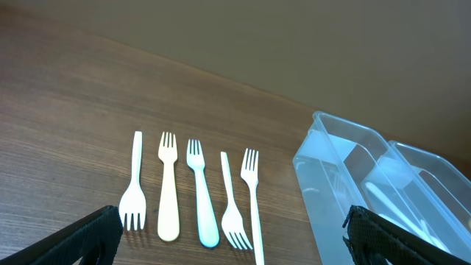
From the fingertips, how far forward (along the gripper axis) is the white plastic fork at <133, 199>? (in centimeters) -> ~13.0 cm
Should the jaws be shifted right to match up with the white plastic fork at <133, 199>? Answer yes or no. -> No
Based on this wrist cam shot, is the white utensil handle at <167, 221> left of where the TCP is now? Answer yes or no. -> Yes
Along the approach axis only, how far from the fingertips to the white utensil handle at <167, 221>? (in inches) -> ~4.6 in
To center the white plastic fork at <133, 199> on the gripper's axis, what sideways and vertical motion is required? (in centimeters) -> Left by 11.1 cm / down by 10.6 cm
